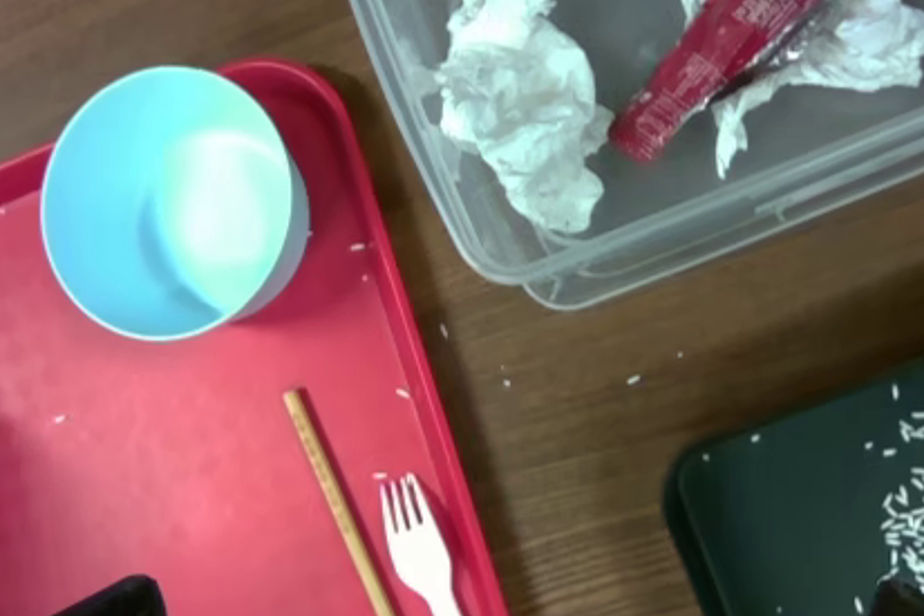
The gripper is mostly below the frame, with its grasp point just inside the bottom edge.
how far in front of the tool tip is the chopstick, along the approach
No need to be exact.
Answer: about 0.19 meters
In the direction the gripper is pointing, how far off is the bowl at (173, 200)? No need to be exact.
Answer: about 0.28 meters
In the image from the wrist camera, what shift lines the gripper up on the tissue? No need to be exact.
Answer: 0.00 meters right; 0.05 meters up
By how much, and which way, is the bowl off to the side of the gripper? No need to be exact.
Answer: 0.17 meters left
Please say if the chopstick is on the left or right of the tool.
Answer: left
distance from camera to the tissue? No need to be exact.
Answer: about 0.30 meters
